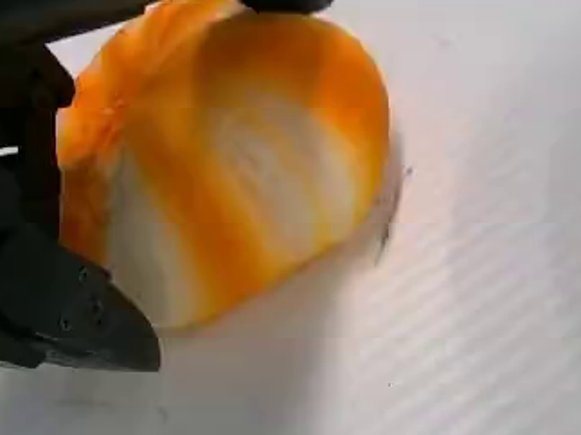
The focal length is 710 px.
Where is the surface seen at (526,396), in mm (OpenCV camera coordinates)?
(44, 34, 145)

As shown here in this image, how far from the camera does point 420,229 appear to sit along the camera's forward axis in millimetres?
176

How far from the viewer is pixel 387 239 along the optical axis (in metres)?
0.175

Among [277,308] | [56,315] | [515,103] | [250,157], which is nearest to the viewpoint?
[56,315]

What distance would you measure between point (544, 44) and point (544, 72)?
0.043ft

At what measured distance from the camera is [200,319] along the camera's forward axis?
0.510ft

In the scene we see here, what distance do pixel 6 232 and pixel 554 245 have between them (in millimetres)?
120

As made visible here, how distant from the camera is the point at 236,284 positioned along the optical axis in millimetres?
153

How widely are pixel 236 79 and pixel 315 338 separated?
0.060 meters

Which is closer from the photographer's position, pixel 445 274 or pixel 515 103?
pixel 445 274

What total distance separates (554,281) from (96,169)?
100 millimetres

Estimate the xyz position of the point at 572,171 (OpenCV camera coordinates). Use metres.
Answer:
(0.067, -0.011, 0.178)

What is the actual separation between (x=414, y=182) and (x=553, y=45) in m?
0.063

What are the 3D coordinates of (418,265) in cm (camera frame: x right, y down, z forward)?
(2.9, 1.1, 16.9)

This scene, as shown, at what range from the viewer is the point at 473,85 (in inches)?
8.06

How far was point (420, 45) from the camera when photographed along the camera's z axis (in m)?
0.222

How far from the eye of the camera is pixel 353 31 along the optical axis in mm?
233

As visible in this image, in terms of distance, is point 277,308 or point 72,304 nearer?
point 72,304

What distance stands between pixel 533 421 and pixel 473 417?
0.010 m

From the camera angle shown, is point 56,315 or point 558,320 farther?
point 558,320

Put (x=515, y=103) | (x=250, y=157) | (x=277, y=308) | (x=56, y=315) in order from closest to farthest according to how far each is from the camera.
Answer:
1. (x=56, y=315)
2. (x=250, y=157)
3. (x=277, y=308)
4. (x=515, y=103)

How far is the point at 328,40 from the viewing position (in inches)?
6.00

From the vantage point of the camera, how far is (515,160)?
18.4cm
